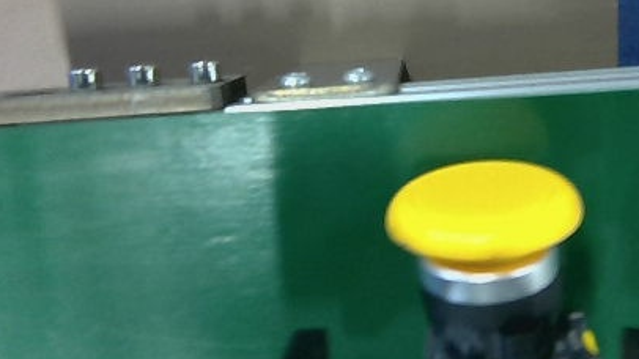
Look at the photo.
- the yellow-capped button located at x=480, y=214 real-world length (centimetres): 4.1
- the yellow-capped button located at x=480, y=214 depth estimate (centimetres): 14.8
